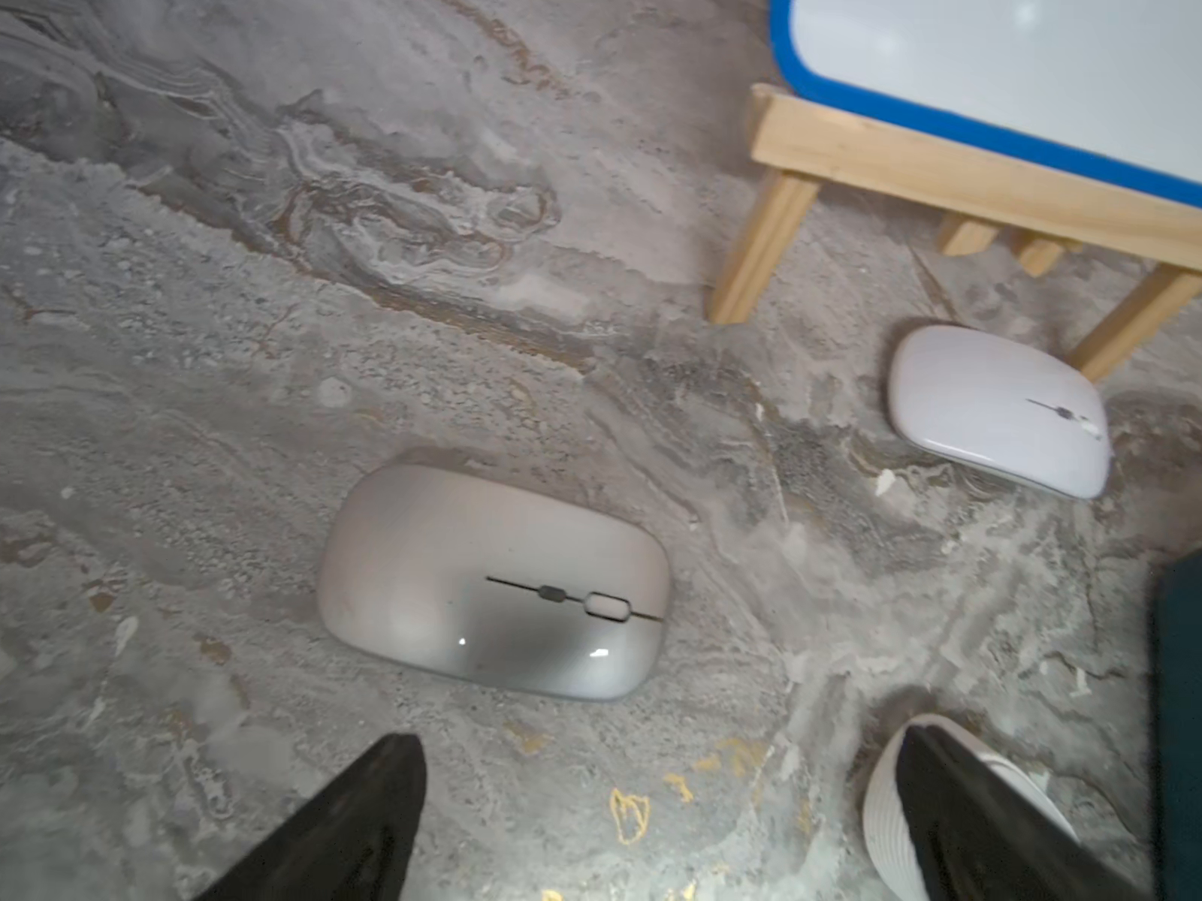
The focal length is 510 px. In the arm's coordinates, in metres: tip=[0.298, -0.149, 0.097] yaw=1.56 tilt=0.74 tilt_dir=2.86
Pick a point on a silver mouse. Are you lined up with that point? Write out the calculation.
Silver mouse: pixel (486, 583)
Where the gripper would land, going straight down: (612, 684)
Gap right in the image: about -0.038 m
Gap up in the image: about 0.029 m
Image right, in the arm's axes = (cos(yaw), sin(yaw)) = (cos(1.56), sin(1.56)) = (0.011, 1.000)
Image up, in the arm's axes = (-sin(yaw), cos(yaw)) = (-1.000, 0.011)
Move = gap right * image right + gap up * image up = -0.038 * (0.011, 1.000) + 0.029 * (-1.000, 0.011) = (-0.029, -0.038) m
Goal = tip + move = (0.298, -0.149) + (-0.029, -0.038) = (0.269, -0.187) m
Distance to move = sqrt((-0.029)^2 + (-0.038)^2) = 0.048 m
Lined up (within 0.02 m)? 0.048 >= 0.02, so no
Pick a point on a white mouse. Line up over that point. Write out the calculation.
White mouse: pixel (992, 405)
Where the gripper would land, going straight down: (612, 684)
Gap right in the image: about 0.148 m
Gap up in the image: about 0.093 m
Image right, in the arm's axes = (cos(yaw), sin(yaw)) = (cos(1.56), sin(1.56)) = (0.011, 1.000)
Image up, in the arm's axes = (-sin(yaw), cos(yaw)) = (-1.000, 0.011)
Move = gap right * image right + gap up * image up = 0.148 * (0.011, 1.000) + 0.093 * (-1.000, 0.011) = (-0.091, 0.149) m
Goal = tip + move = (0.298, -0.149) + (-0.091, 0.149) = (0.207, 0.000) m
Distance to move = sqrt((-0.091)^2 + 0.149^2) = 0.175 m
Lined up already (within 0.02 m)? 0.175 >= 0.02, so no
